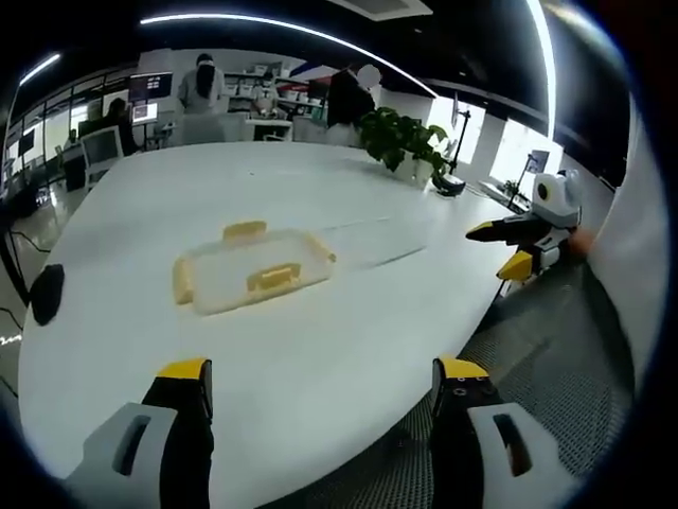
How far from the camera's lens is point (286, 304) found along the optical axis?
0.761ft

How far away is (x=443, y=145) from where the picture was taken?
2.772 feet

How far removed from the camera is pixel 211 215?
345 millimetres

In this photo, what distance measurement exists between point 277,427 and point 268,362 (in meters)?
0.06

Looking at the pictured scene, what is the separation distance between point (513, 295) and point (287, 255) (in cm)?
38.2

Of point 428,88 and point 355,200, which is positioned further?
point 428,88

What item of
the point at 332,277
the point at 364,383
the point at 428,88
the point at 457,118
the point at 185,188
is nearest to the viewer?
the point at 364,383

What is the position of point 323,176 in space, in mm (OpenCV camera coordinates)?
(-33, -242, 648)

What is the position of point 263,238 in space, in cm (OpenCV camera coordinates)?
(-10.6, -2.8, 32.1)

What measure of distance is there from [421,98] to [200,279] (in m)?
6.59

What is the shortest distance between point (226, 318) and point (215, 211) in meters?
0.24

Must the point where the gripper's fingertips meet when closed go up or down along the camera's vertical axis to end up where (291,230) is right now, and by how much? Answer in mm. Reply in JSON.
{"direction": "up", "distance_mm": 92}

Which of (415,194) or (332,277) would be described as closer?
(332,277)

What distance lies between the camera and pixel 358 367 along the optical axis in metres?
0.19

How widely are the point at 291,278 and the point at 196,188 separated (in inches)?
14.97

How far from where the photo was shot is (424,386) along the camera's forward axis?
0.18m

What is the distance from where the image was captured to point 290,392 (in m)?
0.15

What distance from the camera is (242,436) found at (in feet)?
0.37

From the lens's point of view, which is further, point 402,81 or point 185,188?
point 402,81

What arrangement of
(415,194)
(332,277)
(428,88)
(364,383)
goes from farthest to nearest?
(428,88), (415,194), (332,277), (364,383)

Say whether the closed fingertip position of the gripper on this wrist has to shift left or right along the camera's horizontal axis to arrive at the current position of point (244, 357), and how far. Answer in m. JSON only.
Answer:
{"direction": "left", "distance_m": 0.076}

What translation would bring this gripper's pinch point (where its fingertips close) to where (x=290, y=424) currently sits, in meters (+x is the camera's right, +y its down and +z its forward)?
(-0.030, 0.076, 0.008)

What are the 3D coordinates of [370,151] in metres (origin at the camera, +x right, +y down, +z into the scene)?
(0.153, -0.452, 0.878)

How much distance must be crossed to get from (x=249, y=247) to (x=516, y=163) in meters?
5.77

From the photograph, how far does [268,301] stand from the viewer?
230 millimetres

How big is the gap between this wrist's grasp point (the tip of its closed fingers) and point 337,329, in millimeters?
98

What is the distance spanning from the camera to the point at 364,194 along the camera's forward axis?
23.02 inches
